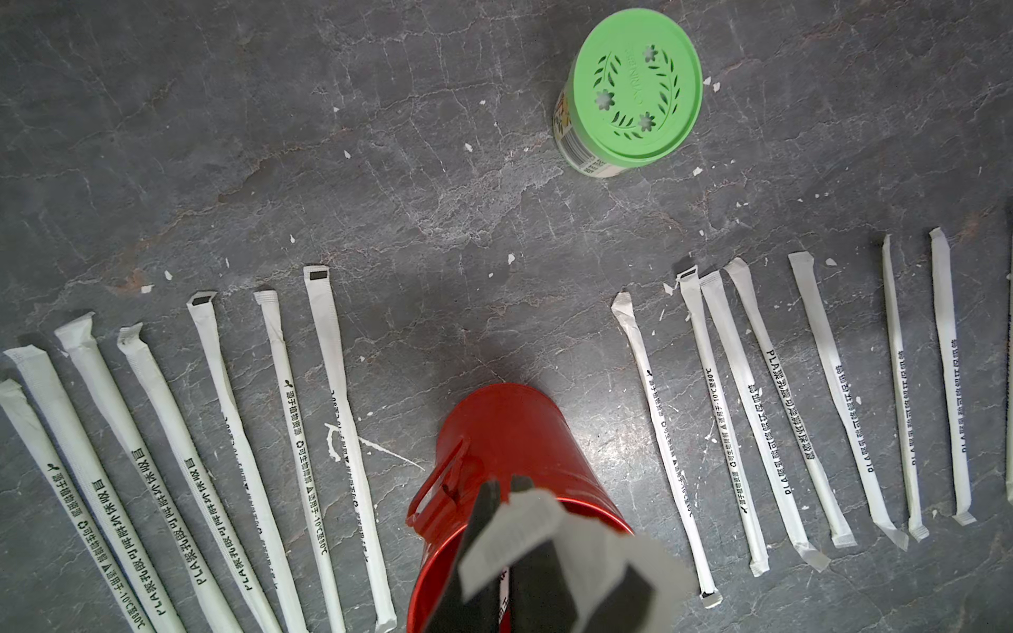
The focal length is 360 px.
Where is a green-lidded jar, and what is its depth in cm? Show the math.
Position in the image: (628, 106)
Edges: (570, 73), (694, 121)
Size in the image = √((694 − 570)² + (121 − 73)²) = 133 px
Real size ≈ 6.8 cm
Distance = focal length × real size ÷ size in the image = 360 × 6.8 ÷ 133 = 18.4 cm
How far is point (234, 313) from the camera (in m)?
0.21
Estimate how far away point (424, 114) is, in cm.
21.4
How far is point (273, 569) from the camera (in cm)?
22.8
